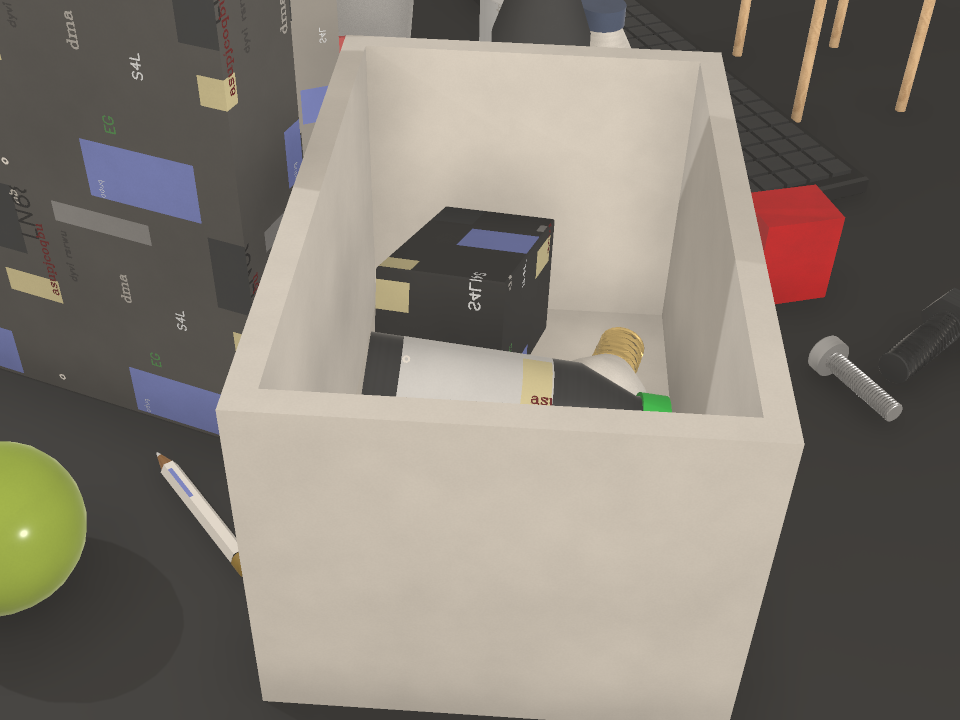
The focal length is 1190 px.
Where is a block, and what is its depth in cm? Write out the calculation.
Pixel: (798, 240)
Endpoints: (794, 187), (817, 297)
Span in pixels = sqrt((817 - 794)**2 + (297 - 187)**2) = 112 px
Physical span ~ 7.0 cm
Distance from the camera = focal length * physical span / span in pixels = 1190 * 7.0 / 112 = 74.4 cm
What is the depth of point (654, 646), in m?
0.47
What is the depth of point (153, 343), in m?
0.61
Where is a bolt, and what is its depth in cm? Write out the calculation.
Pixel: (852, 376)
Endpoints: (816, 343), (892, 419)
Span in pixels = sqrt((892 - 816)**2 + (419 - 343)**2) = 107 px
Physical span ~ 6.2 cm
Distance from the camera = focal length * physical span / span in pixels = 1190 * 6.2 / 107 = 69.0 cm
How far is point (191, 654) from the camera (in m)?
0.53
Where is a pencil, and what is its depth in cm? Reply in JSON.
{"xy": [201, 510], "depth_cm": 58.8}
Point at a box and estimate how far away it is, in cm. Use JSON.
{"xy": [469, 281], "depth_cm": 56.4}
